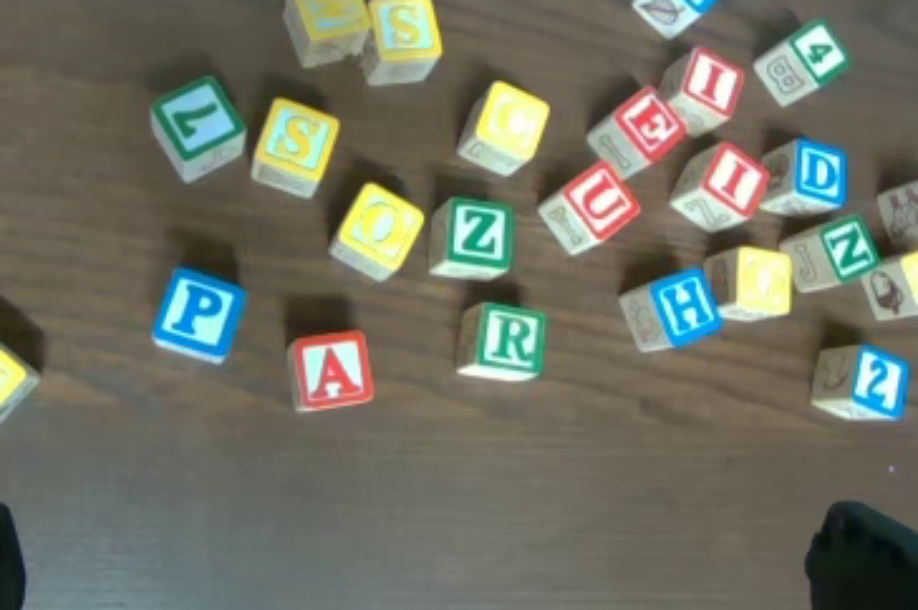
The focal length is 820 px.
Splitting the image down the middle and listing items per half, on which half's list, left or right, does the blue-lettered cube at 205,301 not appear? right
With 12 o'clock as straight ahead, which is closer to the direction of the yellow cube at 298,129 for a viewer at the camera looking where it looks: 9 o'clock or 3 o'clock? 9 o'clock
